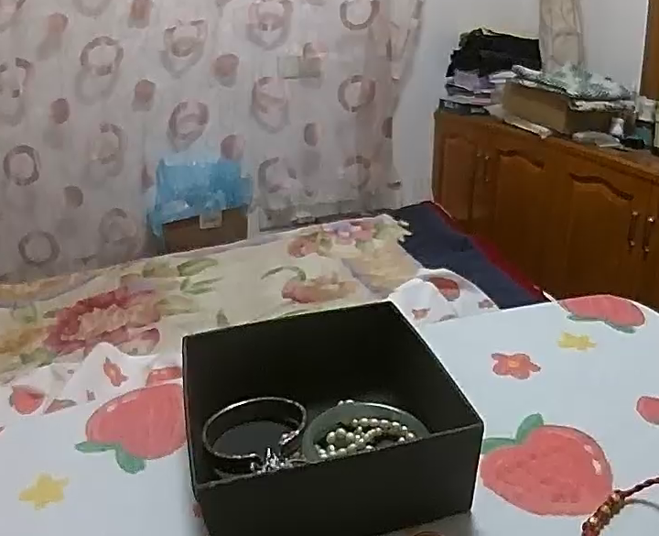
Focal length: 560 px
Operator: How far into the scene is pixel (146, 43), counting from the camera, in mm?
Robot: 1864
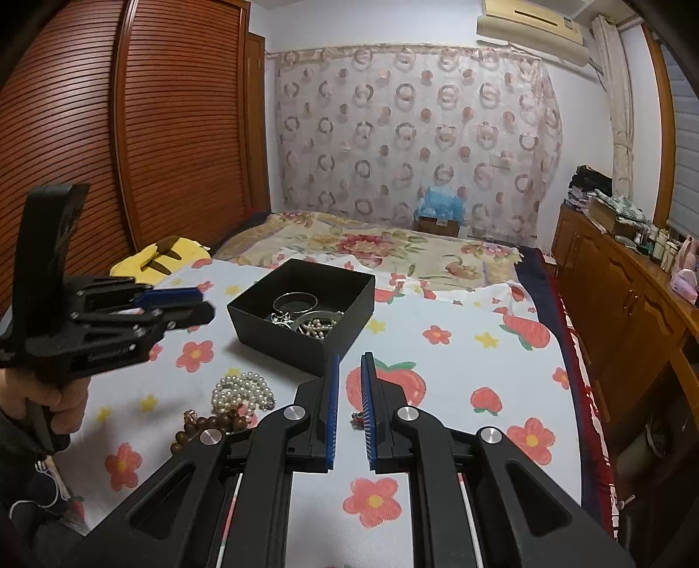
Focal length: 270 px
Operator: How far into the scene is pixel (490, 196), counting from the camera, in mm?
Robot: 1739
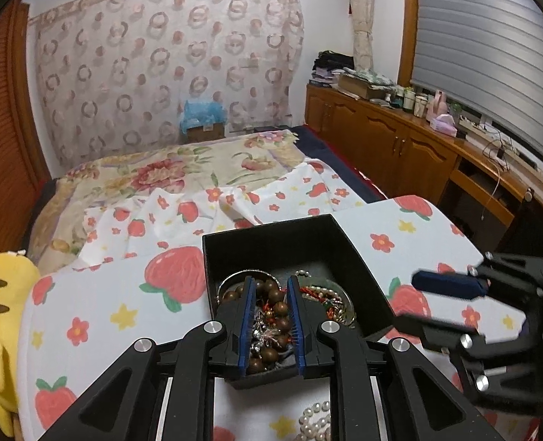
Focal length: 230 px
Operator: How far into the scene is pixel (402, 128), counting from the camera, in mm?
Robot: 1161
